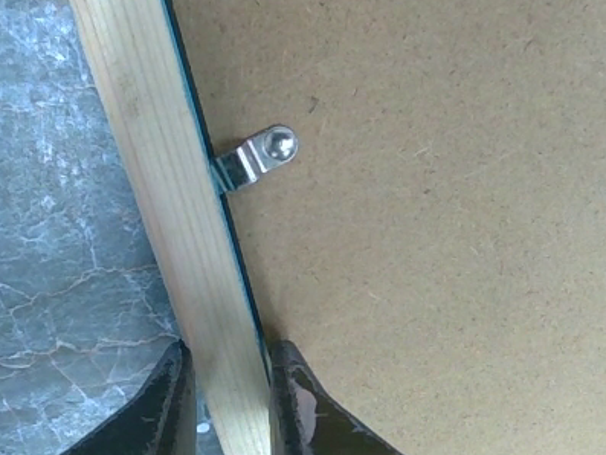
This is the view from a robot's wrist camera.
Prompt: Is the metal clip at (257, 158) nearer than 8 centimeters to the camera or not? True or false?
Response: false

Prompt: If I'm looking through this camera, how far away is the wood rail at (142, 90)? In centimeters, please. No need to be exact. Use a full sentence.
Response: Judging by eye, the wood rail at (142, 90) is 12 centimeters from the camera.

Prompt: Depth estimate for the spot at pixel (556, 54), please. In centimeters, please. No need to be exact. Use a full sentence.
Response: The camera is separated from the spot at pixel (556, 54) by 14 centimeters.

Prompt: distance camera the spot at pixel (434, 22)
In centimeters, please. No need to be exact. Use a full sentence.
Response: Along the camera's viewing axis, the spot at pixel (434, 22) is 13 centimeters out.

Prompt: The spot at pixel (254, 64) closer than 9 centimeters to the lens? True or false?
Response: false

